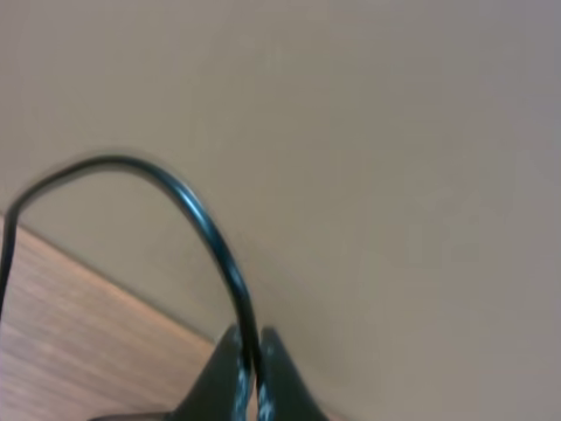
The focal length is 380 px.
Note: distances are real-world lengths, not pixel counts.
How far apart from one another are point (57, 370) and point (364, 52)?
362 mm

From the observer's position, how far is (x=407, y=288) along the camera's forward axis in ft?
1.118

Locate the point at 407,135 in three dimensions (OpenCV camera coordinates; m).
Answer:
(0.085, -0.051, 0.263)

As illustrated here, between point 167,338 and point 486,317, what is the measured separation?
321 mm

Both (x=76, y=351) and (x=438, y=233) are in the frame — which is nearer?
(x=438, y=233)

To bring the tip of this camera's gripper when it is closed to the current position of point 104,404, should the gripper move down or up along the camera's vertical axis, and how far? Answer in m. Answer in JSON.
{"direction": "down", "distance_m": 0.143}

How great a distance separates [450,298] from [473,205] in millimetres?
97

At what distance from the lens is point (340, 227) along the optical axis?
31.6 cm

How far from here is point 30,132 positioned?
1.012 feet

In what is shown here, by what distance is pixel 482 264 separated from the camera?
1.035ft

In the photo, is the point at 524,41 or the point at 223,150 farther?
the point at 223,150

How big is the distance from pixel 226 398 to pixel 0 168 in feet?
1.240

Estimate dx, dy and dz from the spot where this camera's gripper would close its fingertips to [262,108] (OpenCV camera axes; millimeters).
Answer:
(-6, -107, 175)

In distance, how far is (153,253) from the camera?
1.174 ft

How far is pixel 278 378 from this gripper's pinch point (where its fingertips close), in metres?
0.030

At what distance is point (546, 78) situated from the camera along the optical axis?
23.3 cm

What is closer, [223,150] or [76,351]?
[223,150]

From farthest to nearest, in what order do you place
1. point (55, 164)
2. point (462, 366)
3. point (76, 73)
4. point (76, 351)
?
point (462, 366) → point (76, 351) → point (55, 164) → point (76, 73)

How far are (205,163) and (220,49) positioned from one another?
0.289 feet

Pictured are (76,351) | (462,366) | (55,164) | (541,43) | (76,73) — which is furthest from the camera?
(462,366)

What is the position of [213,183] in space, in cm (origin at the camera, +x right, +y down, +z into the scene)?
(-5.6, -2.3, 31.0)

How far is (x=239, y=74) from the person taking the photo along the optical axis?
0.259 metres

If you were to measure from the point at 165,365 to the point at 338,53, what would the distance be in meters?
0.345

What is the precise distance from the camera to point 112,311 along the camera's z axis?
39.6cm

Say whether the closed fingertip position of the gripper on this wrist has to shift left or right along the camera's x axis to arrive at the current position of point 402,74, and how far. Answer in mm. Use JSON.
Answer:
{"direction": "right", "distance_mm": 83}

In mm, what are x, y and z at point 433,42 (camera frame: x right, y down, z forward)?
(90, -99, 229)

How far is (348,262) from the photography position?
0.335 meters
